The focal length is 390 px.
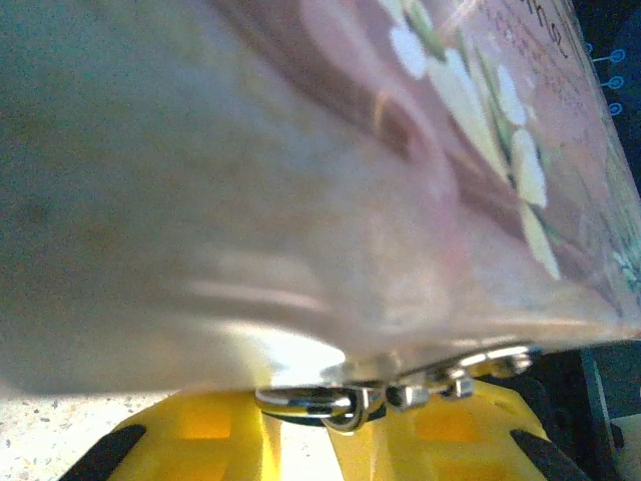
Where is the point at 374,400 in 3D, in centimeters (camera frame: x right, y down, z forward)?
(1.0, 2.9, 7.0)

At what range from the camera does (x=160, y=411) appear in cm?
6.6

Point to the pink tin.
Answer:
[301,180]

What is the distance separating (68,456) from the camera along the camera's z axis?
0.455ft

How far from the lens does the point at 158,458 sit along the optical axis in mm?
55

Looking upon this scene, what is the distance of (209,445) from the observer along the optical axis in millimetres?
58

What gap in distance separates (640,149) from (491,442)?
65.1 cm

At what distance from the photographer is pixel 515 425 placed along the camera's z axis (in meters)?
0.064

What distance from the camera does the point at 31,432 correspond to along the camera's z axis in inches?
5.11

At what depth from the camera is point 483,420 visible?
0.210 ft

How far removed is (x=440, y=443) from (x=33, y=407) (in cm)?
13.7

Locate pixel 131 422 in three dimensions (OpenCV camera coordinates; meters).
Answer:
(-0.031, 0.030, 0.063)

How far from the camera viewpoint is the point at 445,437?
0.061 meters

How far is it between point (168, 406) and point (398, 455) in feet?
0.130

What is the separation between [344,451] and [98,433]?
0.314 feet
